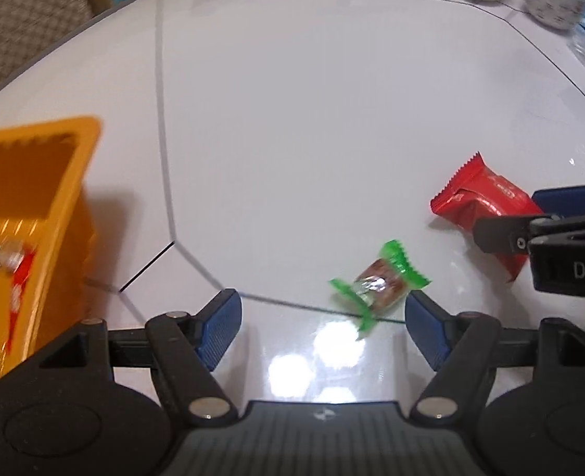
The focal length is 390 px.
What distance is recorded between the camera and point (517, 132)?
0.812 feet

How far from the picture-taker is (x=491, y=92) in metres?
0.27

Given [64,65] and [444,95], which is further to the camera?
[64,65]

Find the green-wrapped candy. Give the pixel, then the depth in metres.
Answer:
[378,284], 0.183 metres

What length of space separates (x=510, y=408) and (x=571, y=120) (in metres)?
0.30

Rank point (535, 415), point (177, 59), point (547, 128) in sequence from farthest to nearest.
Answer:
point (177, 59) → point (547, 128) → point (535, 415)

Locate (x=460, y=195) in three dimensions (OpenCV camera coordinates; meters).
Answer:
(0.090, -0.022, 0.194)

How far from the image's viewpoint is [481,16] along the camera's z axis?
1.097ft

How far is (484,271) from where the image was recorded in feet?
0.65

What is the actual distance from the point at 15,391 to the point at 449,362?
9.1cm

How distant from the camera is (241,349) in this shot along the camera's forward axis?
0.621 feet

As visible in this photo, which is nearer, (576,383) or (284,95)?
(576,383)

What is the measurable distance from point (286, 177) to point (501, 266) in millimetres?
141

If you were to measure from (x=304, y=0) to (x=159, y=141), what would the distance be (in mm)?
231

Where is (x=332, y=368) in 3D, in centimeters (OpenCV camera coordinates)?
(1.9, 6.4, 18.2)

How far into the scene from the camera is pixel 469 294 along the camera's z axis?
0.633 ft

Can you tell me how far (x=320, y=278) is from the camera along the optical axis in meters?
0.21

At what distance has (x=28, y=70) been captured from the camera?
34.7 cm

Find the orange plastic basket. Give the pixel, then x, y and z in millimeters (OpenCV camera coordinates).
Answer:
(73, 164), at (-110, -34, 170)
